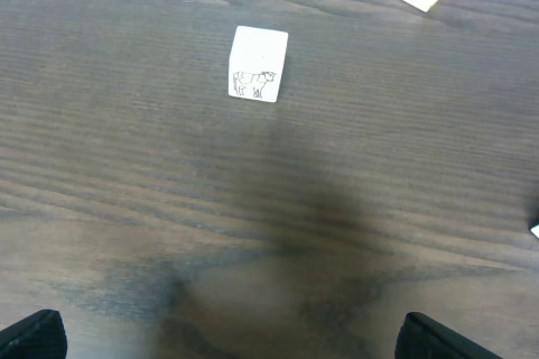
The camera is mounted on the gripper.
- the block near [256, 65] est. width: 3 centimetres
